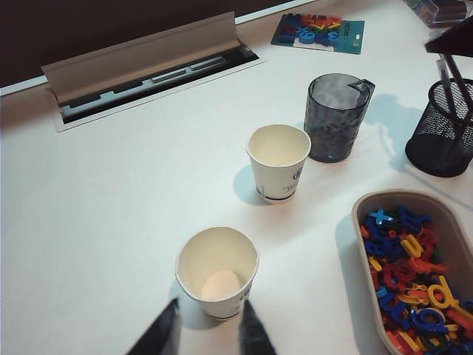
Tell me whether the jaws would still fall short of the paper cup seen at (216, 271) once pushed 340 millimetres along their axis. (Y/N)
N.
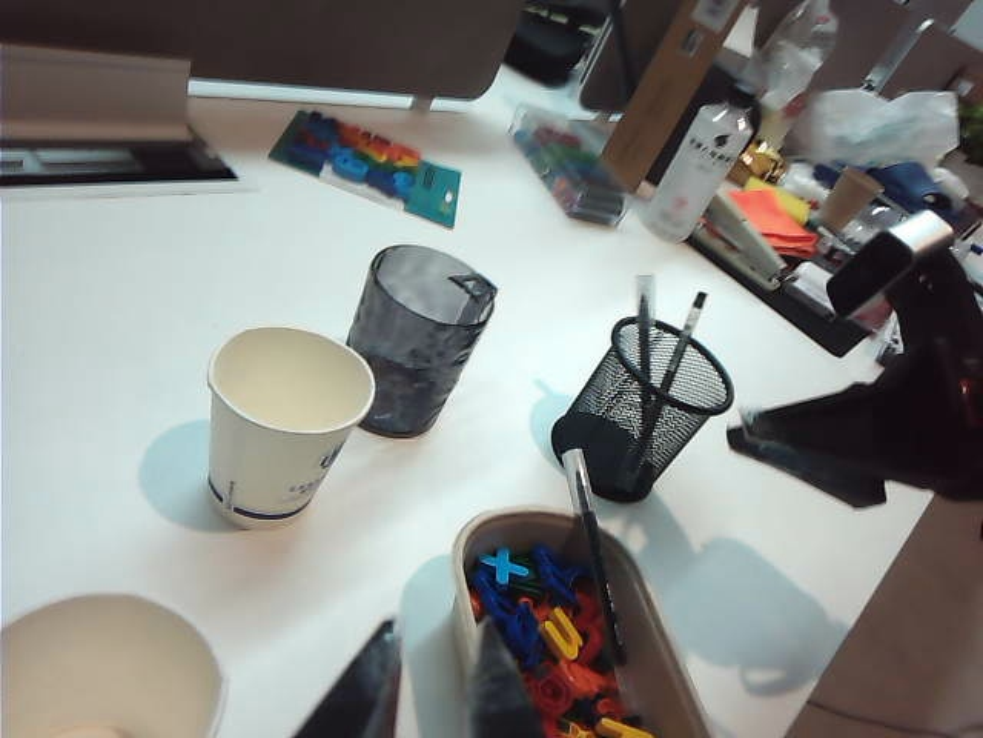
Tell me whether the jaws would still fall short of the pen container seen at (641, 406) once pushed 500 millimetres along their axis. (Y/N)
N.
